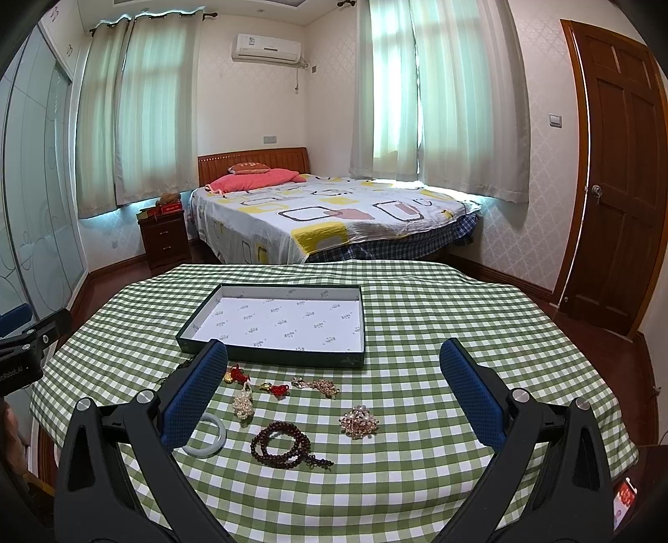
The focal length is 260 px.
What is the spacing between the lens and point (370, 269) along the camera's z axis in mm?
747

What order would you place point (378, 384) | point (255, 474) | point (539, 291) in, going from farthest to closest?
point (539, 291) > point (378, 384) > point (255, 474)

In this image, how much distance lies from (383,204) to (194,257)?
5.972 feet

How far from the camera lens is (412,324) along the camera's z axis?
1.579 ft

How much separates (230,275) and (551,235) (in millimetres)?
1829

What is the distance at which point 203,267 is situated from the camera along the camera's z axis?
2.644 ft

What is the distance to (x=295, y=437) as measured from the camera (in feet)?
0.877

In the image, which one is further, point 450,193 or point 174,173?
point 174,173

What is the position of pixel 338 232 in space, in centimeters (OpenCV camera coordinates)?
(1.5, -13.4, 91.3)

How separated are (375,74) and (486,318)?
226.2 cm

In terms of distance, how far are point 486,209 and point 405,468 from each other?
181.8 centimetres

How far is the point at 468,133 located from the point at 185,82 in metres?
2.593

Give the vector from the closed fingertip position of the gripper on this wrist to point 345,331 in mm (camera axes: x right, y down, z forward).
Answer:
(19, 77, 338)

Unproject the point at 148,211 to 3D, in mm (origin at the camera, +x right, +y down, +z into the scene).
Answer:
(-1668, -524, 1825)

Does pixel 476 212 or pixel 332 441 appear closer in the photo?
pixel 332 441

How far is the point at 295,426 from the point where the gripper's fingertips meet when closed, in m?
0.222

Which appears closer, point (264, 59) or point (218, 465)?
point (218, 465)

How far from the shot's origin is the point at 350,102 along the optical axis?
88.37 inches

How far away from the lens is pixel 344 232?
3.043 ft

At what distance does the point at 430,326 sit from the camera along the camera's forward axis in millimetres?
471

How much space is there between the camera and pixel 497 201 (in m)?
1.498

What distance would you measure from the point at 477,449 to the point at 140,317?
70.8 cm

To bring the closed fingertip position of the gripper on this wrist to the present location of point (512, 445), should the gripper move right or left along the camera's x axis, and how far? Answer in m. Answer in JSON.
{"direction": "right", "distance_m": 0.046}

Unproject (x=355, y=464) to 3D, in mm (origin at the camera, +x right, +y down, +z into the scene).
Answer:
(25, 224, 233)

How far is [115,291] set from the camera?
62.19 inches

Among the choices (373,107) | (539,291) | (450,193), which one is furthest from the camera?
(373,107)

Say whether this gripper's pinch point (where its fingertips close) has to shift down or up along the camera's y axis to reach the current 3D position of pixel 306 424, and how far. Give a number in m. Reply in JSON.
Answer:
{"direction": "down", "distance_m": 0.163}
